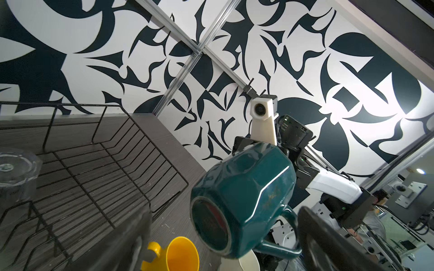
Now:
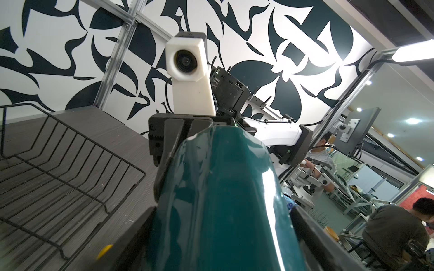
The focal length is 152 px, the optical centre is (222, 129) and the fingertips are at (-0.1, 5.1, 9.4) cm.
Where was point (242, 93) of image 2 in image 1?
[305, 135]
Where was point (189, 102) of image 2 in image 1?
[260, 133]
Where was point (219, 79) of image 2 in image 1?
[287, 125]
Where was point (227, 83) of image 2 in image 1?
[293, 128]
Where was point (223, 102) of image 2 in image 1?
[290, 141]
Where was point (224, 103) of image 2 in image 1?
[291, 142]
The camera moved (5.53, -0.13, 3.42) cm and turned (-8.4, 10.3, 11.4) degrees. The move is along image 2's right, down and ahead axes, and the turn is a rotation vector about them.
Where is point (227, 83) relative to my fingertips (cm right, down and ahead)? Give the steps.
In image 1: (293, 128)
Lens distortion: small
Corrected for the turn = (293, 128) rotated by (8.4, -10.3, -11.4) degrees = (259, 96)
Parallax in x = 259 - 227 = 32 px
Pixels from centre = 259 - 222 = 37 px
Depth = (focal length * move right - pixels from centre * move ahead) / parallax = (152 * 5.53 - 37 * 3.42) / 32 = (840.56 - 126.54) / 32 = 714.02 / 32 = 22.3 cm
Right of the camera ≈ 0.7 cm
Down from the camera ≈ -6.3 cm
From the fingertips = (right, down, depth) - fingertips = (0.7, -6.3, 22.3) - (-0.1, 5.1, 9.4) = (0.8, -11.4, 12.9) cm
Between the fingers? no
